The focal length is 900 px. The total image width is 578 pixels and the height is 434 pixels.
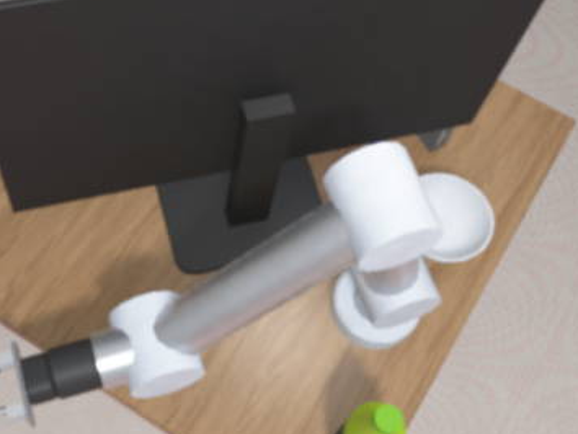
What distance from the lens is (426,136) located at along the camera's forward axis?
1313 millimetres

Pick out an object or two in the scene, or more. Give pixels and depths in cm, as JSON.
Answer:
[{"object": "bowl", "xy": [457, 217], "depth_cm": 127.7}, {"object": "monitor", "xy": [248, 70], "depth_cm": 94.3}]

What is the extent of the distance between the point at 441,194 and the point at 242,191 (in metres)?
0.306

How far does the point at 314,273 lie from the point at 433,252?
391 mm

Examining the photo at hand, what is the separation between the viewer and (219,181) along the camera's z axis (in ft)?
4.098

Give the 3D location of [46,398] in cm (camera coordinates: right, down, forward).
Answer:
(-26.8, 20.2, 97.2)

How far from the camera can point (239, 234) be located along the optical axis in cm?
121.7

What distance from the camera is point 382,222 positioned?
0.838m

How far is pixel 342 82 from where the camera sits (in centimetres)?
101.9

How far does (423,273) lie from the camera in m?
1.082

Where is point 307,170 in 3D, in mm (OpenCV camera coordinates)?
(26, -65, 1276)

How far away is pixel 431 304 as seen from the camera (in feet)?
3.593

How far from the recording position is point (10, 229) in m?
1.186

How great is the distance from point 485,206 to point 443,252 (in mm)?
83
